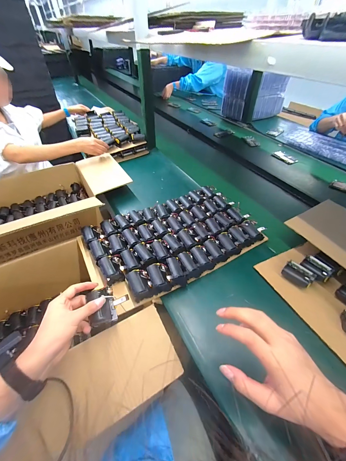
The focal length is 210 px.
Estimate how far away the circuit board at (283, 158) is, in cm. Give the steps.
Endpoints: (274, 152), (295, 163)
Physical span ≈ 12.5 cm
Span in the image = √((295 - 274)² + (163 - 152)²) = 24 px
Distance = focal length · physical span / span in the image = 210 · 12.5 / 24 = 109.4 cm
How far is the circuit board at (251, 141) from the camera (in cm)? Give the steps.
Endpoints: (242, 137), (260, 145)
Physical span ≈ 11.1 cm
Span in the image = √((260 - 242)² + (145 - 137)²) = 20 px
Distance = focal length · physical span / span in the image = 210 · 11.1 / 20 = 116.5 cm
